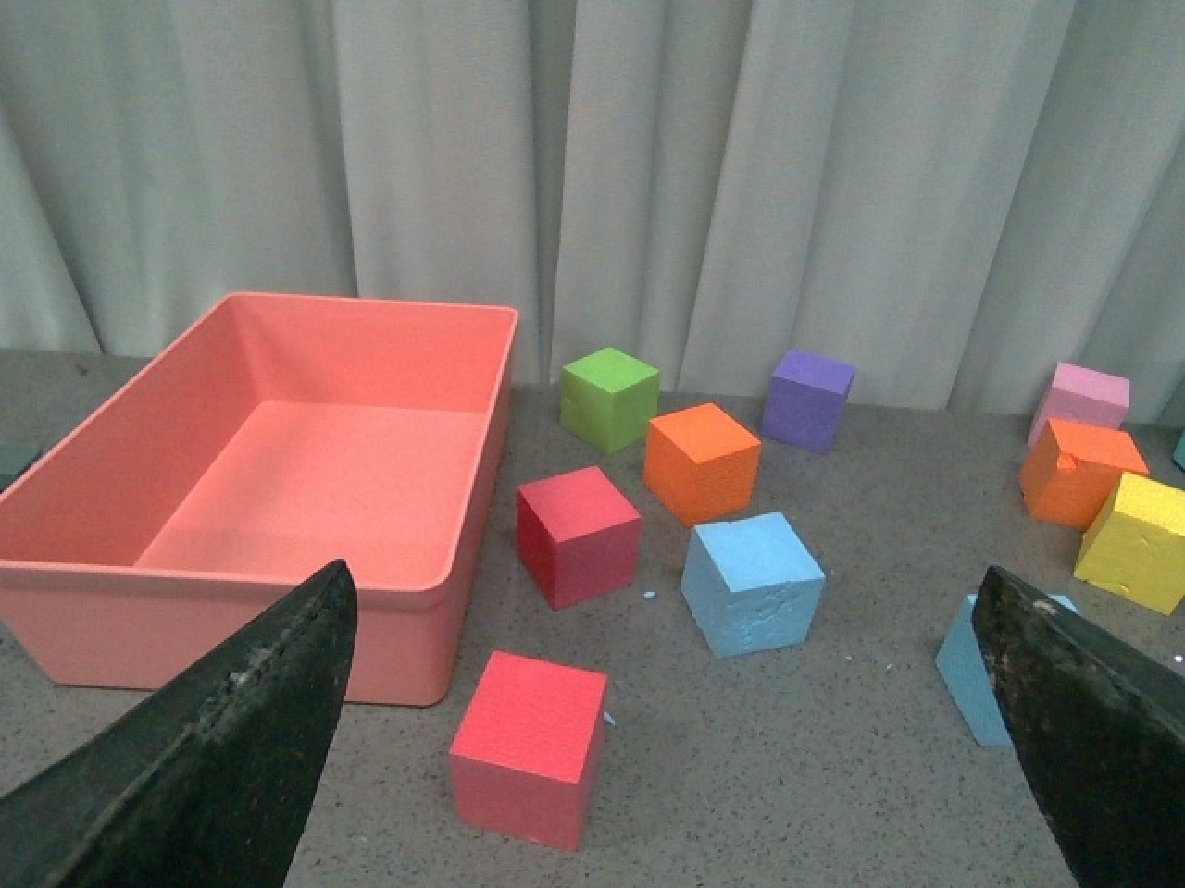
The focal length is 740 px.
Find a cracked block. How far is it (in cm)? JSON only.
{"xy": [750, 574], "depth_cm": 43.1}
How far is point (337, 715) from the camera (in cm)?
9.4
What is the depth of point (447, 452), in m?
0.620
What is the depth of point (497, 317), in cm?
62.1
